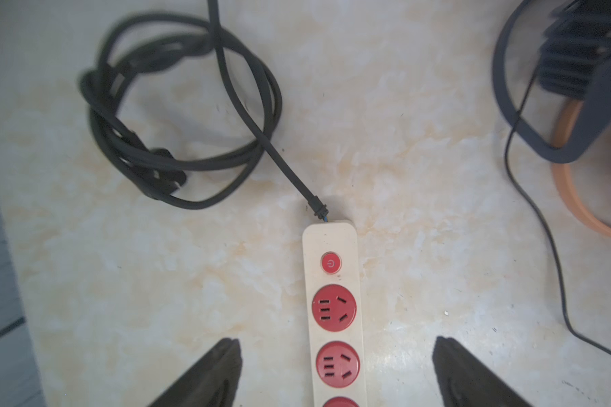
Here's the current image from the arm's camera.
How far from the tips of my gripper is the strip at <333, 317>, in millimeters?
94
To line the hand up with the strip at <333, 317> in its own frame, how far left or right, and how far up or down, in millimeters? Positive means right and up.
(3, -66)
